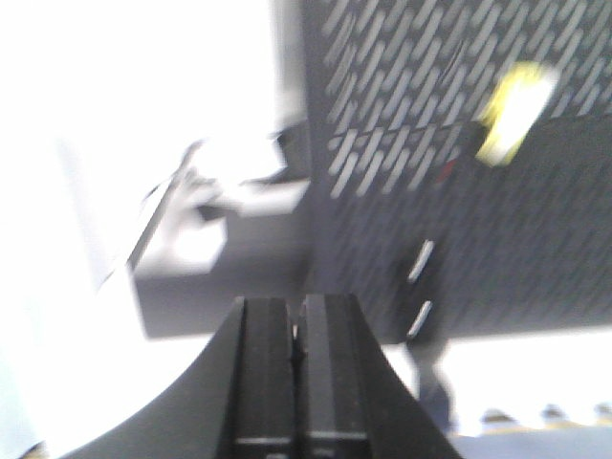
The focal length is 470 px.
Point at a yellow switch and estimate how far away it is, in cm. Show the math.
Position in the image: (514, 110)
Endpoints: (490, 97), (533, 124)
Size in pixels = sqrt((533 - 490)**2 + (124 - 97)**2) = 51 px
Actual size ~ 3.1 cm
Distance from the camera = focal length * actual size / size in pixels = 470 * 3.1 / 51 = 28.6 cm
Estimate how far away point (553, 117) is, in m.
0.282
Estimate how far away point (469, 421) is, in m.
0.338
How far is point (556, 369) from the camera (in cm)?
32.4
